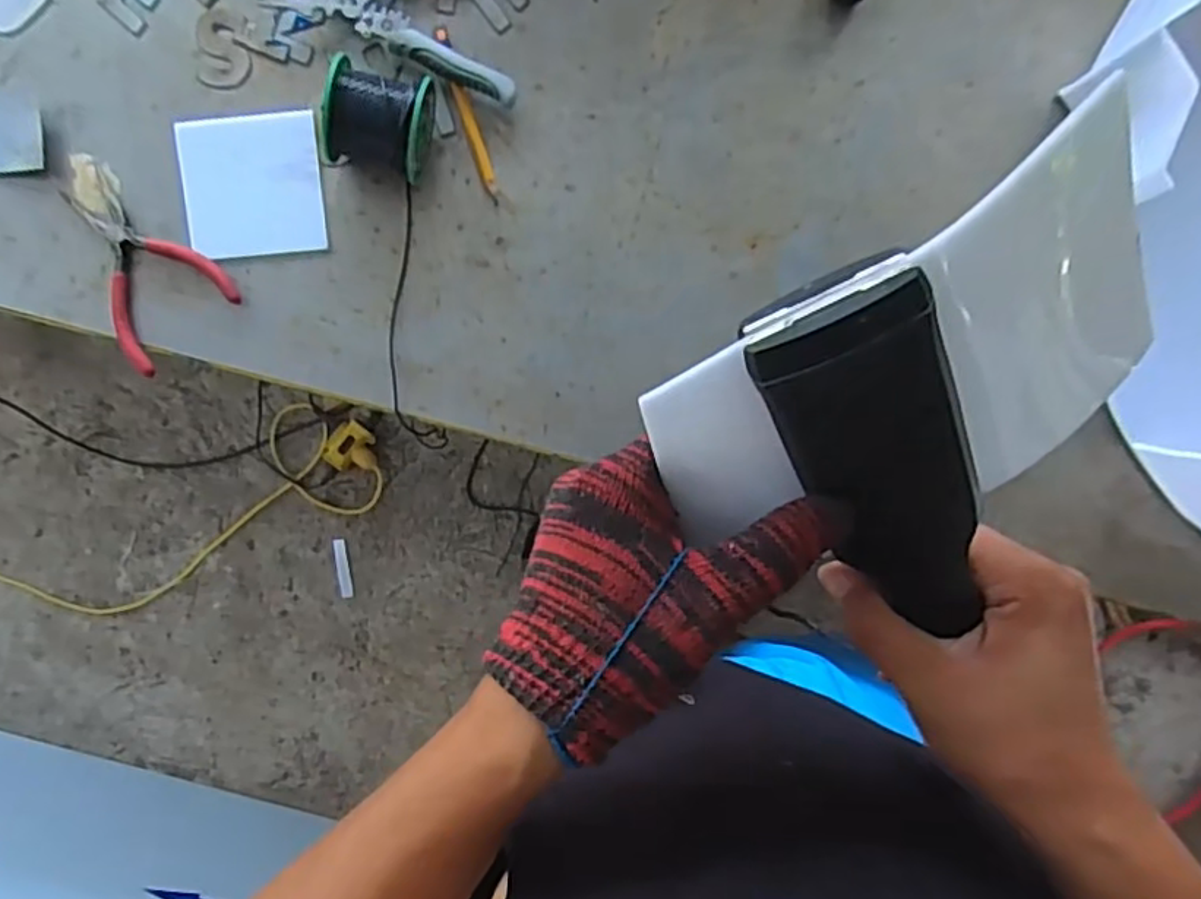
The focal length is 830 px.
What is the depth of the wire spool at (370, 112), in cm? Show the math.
Edges: (320, 105), (434, 132)
Physical size across the view ≈ 8.5 cm
Size in pixels = √((434 - 320)² + (132 - 105)²) = 117 px
Depth = focal length · physical size / size in pixels = 830 · 8.5 / 117 = 60.3 cm
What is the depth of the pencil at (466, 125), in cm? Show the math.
Edges: (436, 28), (496, 202)
Physical size across the view ≈ 14.0 cm
Size in pixels = √((496 - 436)² + (202 - 28)²) = 184 px
Depth = focal length · physical size / size in pixels = 830 · 14.0 / 184 = 63.2 cm
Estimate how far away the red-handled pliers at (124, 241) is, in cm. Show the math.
Edges: (70, 155), (151, 376)
Physical size across the view ≈ 18.3 cm
Size in pixels = √((151 - 70)² + (376 - 155)²) = 235 px
Depth = focal length · physical size / size in pixels = 830 · 18.3 / 235 = 64.6 cm
